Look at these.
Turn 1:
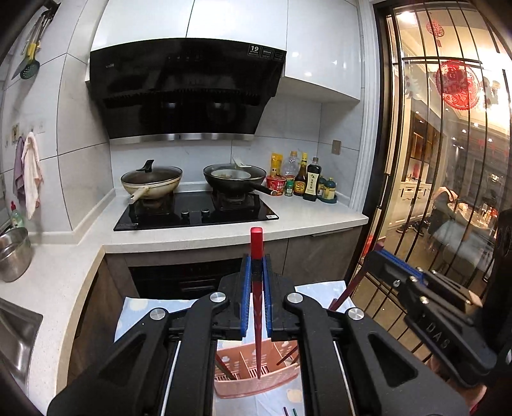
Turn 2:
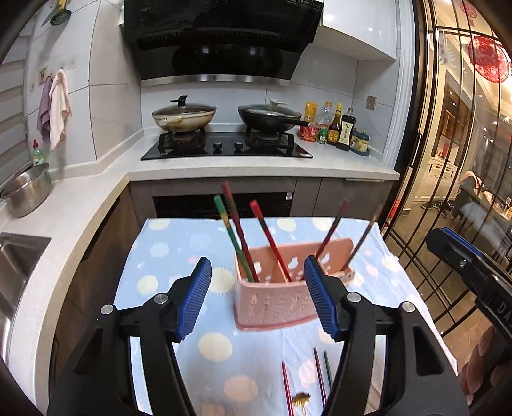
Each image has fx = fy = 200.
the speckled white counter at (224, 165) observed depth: 71.1 cm
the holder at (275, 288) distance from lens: 21.4 cm
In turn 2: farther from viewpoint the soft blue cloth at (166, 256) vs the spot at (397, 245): the spot at (397, 245)
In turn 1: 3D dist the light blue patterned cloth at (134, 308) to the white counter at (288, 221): 72.9 cm
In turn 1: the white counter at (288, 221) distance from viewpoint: 91.6 cm
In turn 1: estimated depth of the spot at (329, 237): 97.1 cm
